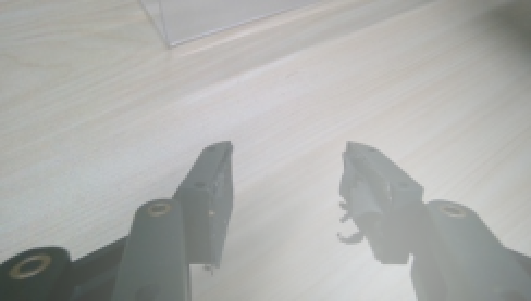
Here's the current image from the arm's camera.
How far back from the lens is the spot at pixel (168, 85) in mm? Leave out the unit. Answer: 144
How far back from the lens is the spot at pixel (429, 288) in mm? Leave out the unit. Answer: 63
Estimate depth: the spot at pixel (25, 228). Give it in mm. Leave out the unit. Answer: 106
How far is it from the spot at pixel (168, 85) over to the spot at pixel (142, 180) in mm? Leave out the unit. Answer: 53
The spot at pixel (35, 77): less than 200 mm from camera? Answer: yep
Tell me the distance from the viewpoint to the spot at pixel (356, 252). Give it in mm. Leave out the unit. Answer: 122
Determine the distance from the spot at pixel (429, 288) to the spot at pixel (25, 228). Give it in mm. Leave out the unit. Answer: 139
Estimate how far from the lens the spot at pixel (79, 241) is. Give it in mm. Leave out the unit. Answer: 107
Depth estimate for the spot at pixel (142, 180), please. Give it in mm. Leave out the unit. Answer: 121
